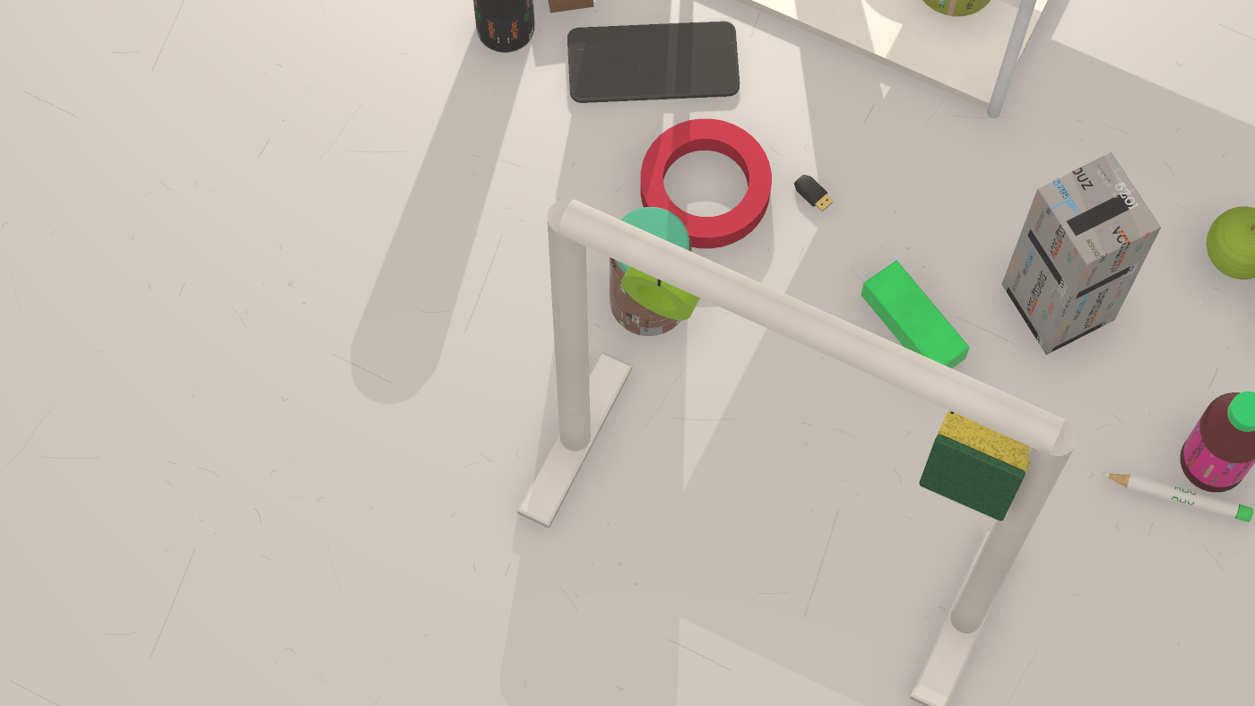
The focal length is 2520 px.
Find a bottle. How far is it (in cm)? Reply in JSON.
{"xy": [1222, 443], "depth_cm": 205.4}
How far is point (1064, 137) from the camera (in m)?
2.260
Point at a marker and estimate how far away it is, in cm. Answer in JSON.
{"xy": [1183, 496], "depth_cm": 212.7}
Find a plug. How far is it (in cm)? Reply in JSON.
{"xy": [812, 192], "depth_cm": 222.8}
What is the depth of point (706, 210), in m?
2.232
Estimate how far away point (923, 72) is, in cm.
226.9
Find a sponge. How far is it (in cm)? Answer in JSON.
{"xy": [975, 466], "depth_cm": 170.9}
